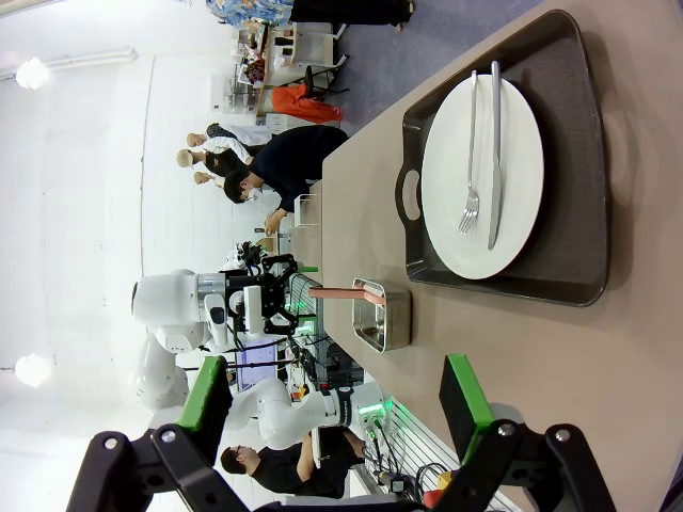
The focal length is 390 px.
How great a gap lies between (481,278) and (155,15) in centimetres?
504.9

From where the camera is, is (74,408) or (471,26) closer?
(471,26)

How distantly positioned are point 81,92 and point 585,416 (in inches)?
203.50

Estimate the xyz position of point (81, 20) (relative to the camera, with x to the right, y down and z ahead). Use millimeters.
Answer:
(-3275, -3030, 3338)

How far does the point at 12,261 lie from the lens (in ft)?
11.204

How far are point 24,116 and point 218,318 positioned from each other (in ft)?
16.265

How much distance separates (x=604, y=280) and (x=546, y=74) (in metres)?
0.230

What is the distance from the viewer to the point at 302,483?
211.4 centimetres

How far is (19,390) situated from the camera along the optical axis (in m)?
3.435

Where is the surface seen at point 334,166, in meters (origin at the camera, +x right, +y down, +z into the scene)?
(-0.026, -0.295, 1.169)

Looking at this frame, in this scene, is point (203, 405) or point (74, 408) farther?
point (74, 408)

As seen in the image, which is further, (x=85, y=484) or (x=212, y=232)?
(x=212, y=232)

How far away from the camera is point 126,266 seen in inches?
153.18

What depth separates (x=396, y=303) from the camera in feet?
2.179

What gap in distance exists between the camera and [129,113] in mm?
3776

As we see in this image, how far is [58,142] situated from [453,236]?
4.819m

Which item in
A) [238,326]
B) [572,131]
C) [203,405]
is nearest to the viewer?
[203,405]

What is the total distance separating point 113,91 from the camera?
3.685 m

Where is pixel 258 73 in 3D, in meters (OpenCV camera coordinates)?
(-0.952, -2.140, 3.937)

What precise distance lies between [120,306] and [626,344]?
4590 mm

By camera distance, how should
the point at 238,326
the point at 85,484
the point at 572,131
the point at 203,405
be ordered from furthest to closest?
the point at 238,326, the point at 572,131, the point at 203,405, the point at 85,484

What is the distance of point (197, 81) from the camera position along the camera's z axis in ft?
13.051

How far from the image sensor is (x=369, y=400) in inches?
45.65
